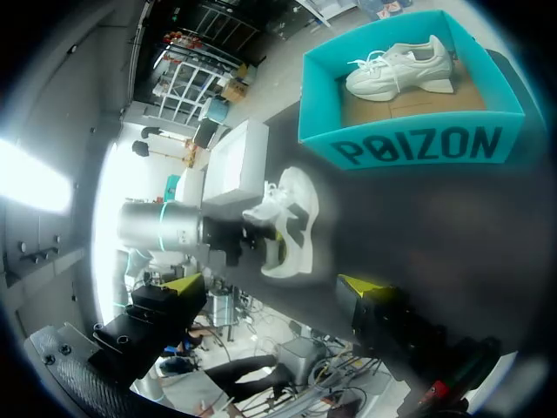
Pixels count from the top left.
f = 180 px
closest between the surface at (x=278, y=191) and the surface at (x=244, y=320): the surface at (x=278, y=191)
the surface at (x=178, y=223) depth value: 31.0 centimetres
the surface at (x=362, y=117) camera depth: 37.0 centimetres
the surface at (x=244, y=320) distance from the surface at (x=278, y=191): 197.1 centimetres
